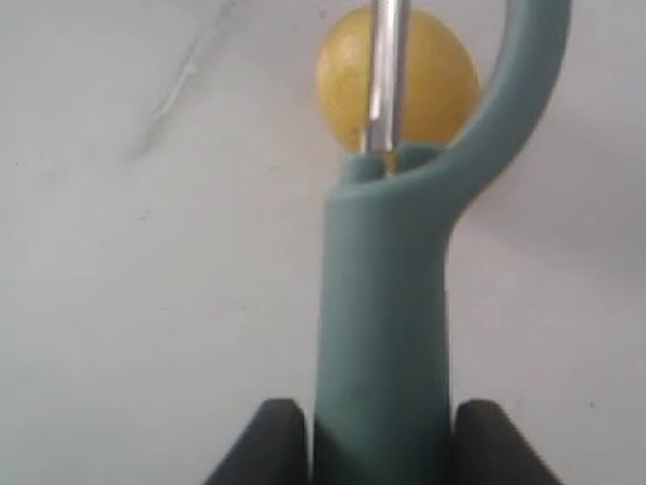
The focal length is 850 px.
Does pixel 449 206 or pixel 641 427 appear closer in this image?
pixel 449 206

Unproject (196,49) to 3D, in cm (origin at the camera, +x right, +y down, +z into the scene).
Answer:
(-5.3, -8.1, 36.4)

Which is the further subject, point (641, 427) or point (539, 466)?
point (641, 427)

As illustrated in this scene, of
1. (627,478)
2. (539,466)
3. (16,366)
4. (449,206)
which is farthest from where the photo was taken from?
(16,366)

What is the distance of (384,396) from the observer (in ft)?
0.344

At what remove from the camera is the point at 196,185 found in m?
0.348

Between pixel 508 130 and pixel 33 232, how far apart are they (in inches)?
10.61

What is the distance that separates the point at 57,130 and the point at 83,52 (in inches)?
1.41

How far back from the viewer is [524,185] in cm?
33.5

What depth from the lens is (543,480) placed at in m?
0.089

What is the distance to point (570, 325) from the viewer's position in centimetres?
31.9

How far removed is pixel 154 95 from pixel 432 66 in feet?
0.400

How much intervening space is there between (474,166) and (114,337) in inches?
9.61

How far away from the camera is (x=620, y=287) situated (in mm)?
321

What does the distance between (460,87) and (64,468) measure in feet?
0.668

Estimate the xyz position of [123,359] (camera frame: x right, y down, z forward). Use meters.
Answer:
(-0.076, 0.045, 0.332)

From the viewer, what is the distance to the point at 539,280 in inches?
12.77

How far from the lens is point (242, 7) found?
1.207ft

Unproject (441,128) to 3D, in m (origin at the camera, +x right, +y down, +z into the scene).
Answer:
(0.043, -0.042, 0.310)

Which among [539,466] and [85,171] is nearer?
[539,466]

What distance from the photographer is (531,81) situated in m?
0.122

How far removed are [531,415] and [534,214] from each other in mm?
78

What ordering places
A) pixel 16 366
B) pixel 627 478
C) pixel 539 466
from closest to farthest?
pixel 539 466
pixel 627 478
pixel 16 366
